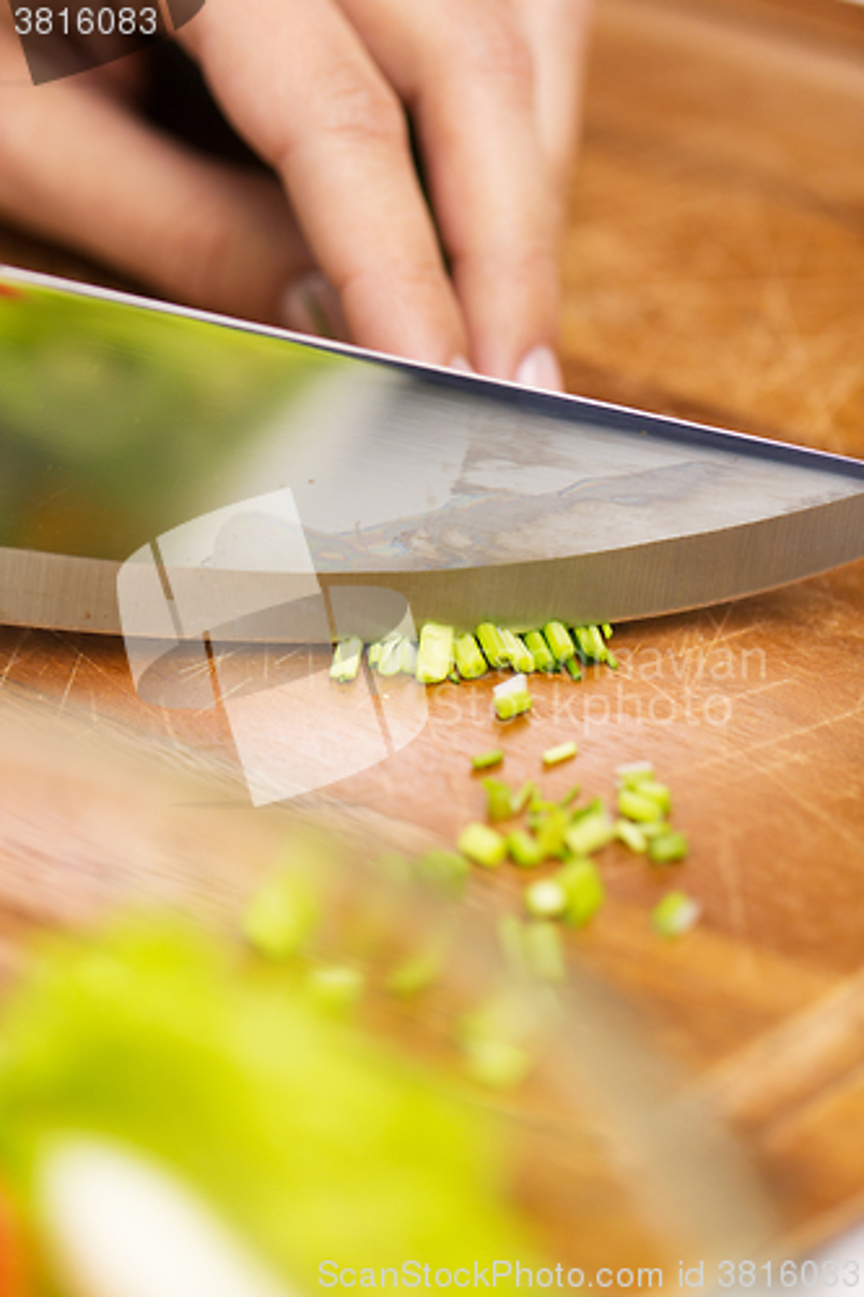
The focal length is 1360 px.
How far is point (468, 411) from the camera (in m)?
0.181
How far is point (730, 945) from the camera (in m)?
0.154
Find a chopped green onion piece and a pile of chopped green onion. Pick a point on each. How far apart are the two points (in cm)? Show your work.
Chopped green onion piece: at (281, 916), depth ≈ 15.4 cm
Pile of chopped green onion: at (489, 849), depth ≈ 15.9 cm
Offset across the image ≈ 2.5 cm
Depth offset = 15.9 - 15.4 = 0.5 cm
Total distance = sqrt(offset across the image^2 + depth offset^2) = sqrt(2.5^2 + 0.5^2) = 2.5 cm
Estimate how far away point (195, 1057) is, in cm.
14.1
